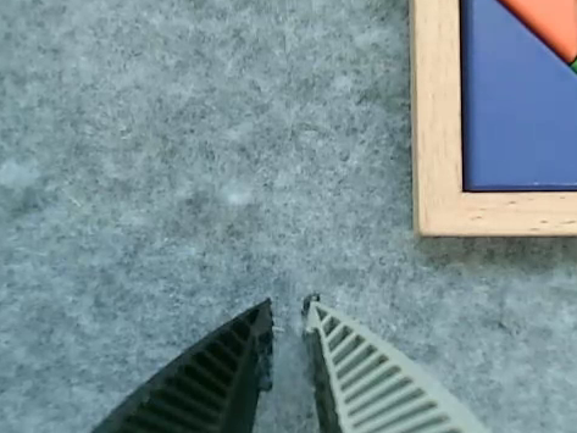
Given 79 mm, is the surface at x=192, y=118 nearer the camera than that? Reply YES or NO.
NO.
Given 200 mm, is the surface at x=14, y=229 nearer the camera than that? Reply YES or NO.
YES.
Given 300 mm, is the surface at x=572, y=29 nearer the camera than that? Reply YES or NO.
YES.
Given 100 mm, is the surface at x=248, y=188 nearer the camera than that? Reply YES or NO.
NO.
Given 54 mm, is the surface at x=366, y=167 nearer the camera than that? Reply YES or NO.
NO.
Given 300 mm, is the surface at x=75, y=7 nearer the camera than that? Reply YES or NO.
YES.
